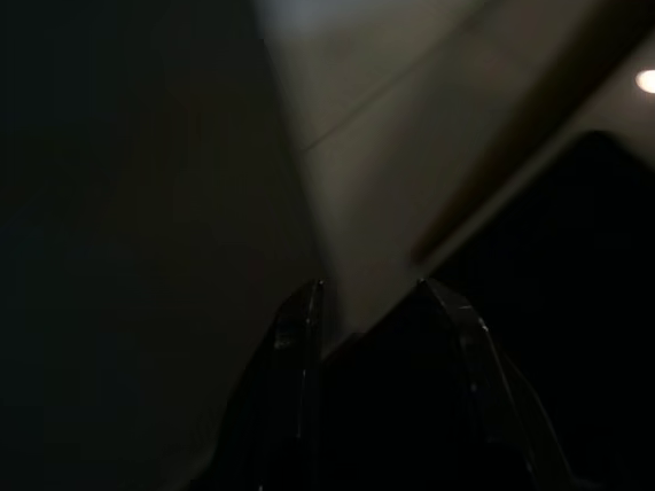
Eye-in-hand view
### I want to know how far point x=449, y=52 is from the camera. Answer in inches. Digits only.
32.8

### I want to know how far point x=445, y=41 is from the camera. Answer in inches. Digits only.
33.0

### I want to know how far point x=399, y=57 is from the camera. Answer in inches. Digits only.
33.0

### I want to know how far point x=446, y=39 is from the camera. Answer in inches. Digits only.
33.1

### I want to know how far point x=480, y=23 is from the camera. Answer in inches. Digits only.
33.1

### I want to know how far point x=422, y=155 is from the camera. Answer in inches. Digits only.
31.0

